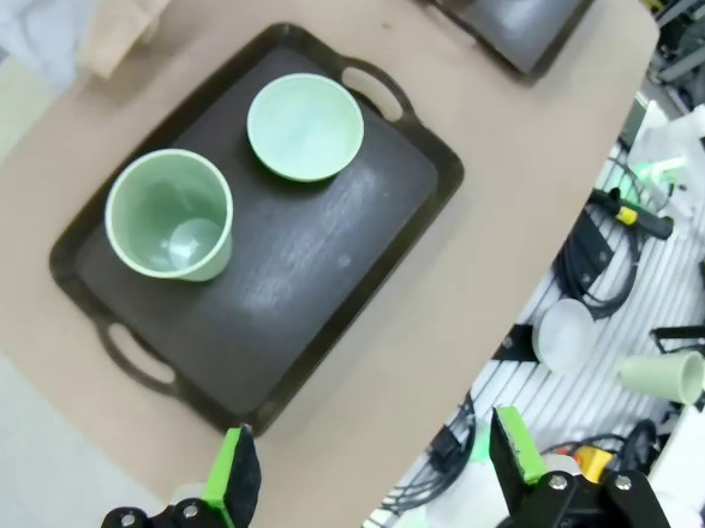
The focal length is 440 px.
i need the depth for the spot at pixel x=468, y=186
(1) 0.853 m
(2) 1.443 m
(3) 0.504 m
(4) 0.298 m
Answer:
3
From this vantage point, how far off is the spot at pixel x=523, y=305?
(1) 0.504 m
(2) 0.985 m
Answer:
1
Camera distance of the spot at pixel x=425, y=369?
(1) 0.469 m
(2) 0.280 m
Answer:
1
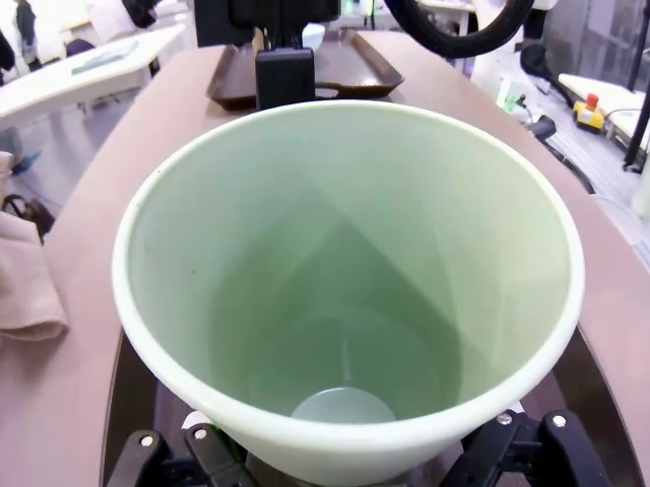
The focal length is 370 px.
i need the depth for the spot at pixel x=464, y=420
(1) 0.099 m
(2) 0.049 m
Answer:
2
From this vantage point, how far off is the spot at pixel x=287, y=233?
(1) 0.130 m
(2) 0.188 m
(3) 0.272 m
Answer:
1
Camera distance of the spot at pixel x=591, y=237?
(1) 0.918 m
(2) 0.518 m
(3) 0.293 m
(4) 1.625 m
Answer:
3
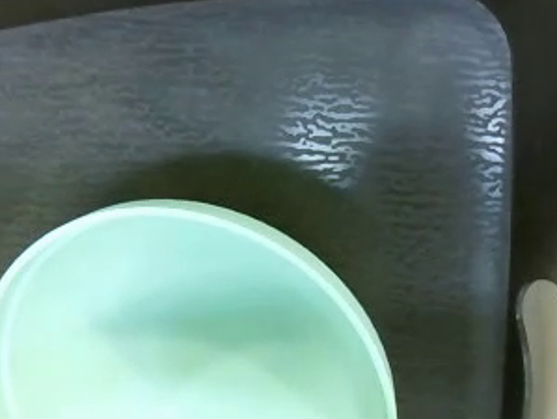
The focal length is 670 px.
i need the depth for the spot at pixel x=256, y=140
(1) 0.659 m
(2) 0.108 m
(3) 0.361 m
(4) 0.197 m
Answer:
4
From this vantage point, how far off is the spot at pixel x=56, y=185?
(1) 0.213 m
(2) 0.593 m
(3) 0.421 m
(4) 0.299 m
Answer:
1
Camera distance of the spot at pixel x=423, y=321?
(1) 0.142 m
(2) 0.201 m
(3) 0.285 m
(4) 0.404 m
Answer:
2
